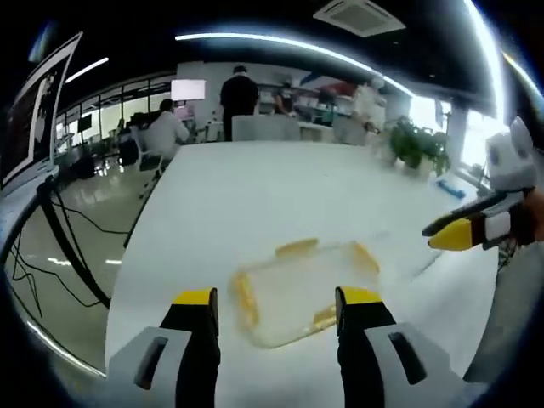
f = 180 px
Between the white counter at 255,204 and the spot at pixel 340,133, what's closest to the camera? white counter at 255,204
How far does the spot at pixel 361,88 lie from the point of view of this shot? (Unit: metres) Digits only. 1.347
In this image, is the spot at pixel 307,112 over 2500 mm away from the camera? Yes
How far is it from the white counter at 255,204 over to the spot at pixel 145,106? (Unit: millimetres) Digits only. 4842
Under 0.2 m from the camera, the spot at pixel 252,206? No
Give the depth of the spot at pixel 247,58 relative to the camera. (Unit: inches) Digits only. 133.8
